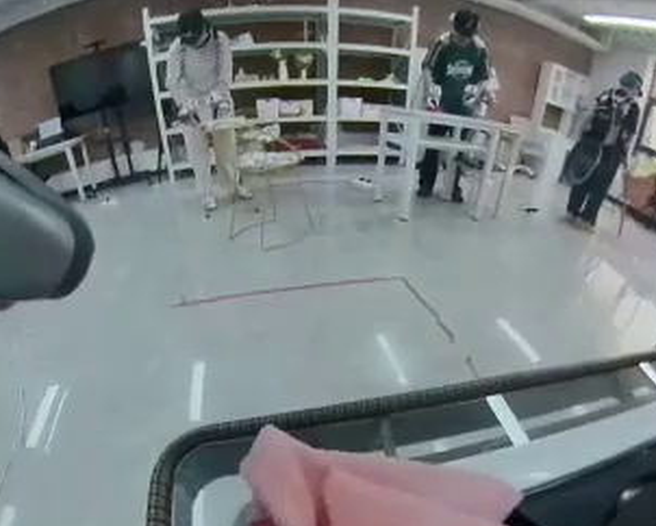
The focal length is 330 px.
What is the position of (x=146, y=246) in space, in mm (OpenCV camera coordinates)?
(-1281, -178, 2227)

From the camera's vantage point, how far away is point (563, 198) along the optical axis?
394.6 centimetres

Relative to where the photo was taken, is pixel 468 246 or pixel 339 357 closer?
pixel 339 357

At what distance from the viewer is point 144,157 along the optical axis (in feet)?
13.366

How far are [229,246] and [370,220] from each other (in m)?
1.069

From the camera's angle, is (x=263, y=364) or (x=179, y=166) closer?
(x=263, y=364)

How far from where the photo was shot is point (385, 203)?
2.982 metres

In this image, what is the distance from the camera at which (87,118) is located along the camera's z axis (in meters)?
3.683

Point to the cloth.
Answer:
(422,518)

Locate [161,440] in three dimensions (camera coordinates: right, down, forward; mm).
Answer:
(-539, 532, 853)

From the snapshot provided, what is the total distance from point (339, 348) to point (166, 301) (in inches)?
37.42

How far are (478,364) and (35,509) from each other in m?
1.683

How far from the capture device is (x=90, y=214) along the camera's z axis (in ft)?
10.241

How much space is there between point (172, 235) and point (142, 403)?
1.615 meters

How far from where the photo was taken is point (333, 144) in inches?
169.64

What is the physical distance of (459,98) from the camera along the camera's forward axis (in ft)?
8.801

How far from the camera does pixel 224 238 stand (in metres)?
2.275

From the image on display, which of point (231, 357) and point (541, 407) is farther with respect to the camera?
point (231, 357)
